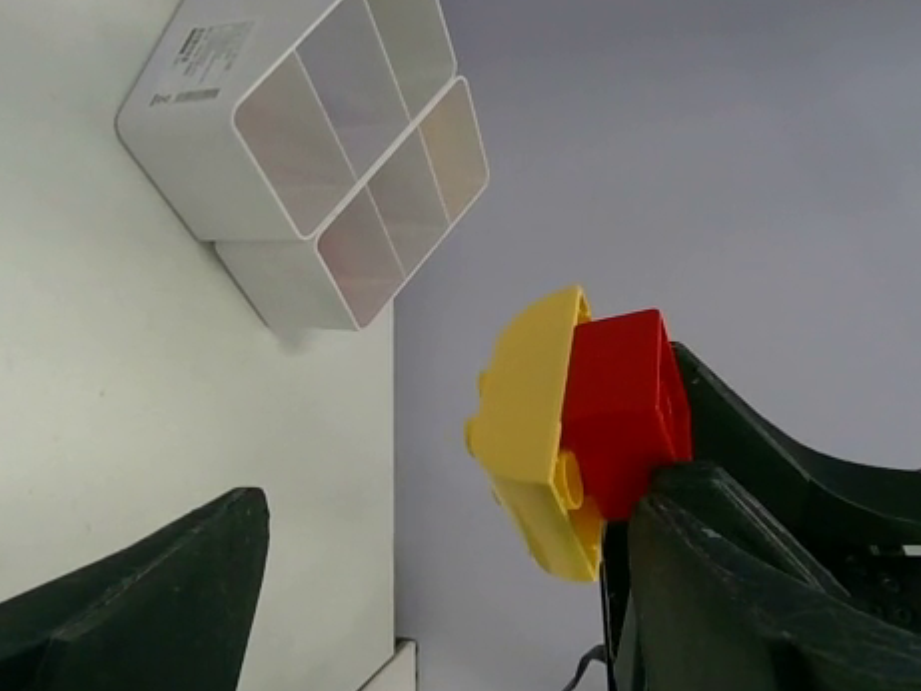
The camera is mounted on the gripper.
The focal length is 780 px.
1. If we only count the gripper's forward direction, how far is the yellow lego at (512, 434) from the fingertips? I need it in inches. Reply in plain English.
Ignoring sideways offset, the yellow lego at (512, 434) is ahead of the fingertips along the tool axis by 0.5 inches.
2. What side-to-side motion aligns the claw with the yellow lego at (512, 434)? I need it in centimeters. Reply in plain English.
The lateral shift required before the jaws line up with the yellow lego at (512, 434) is 1.3 centimeters right.
